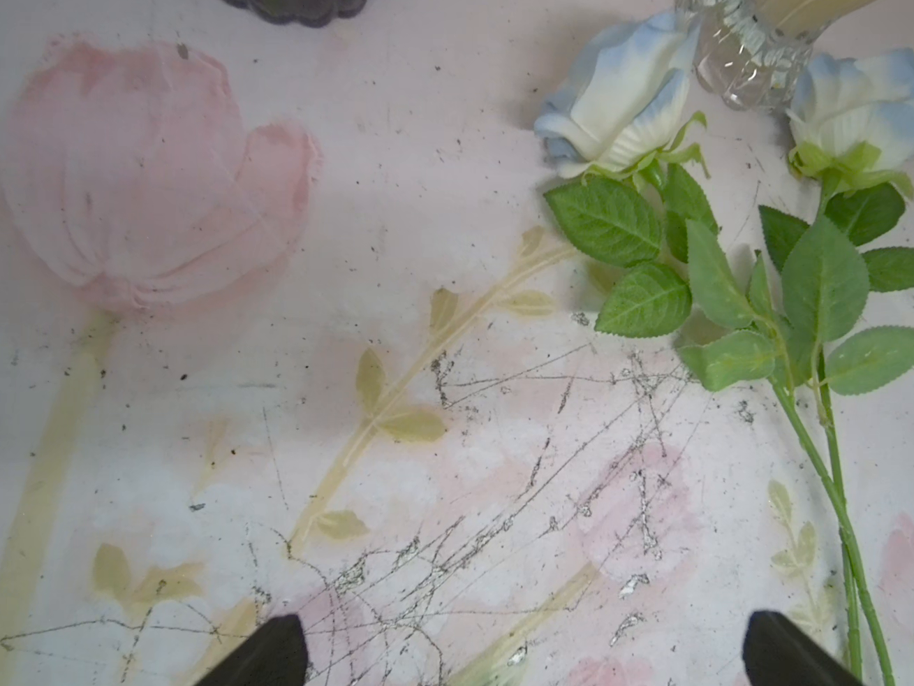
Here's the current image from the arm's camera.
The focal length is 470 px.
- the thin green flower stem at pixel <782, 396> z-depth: 260 mm
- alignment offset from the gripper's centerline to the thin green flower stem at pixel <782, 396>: 143 mm right / 39 mm down
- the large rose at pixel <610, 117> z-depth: 206 mm
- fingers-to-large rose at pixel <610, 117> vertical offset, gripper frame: 90 mm up
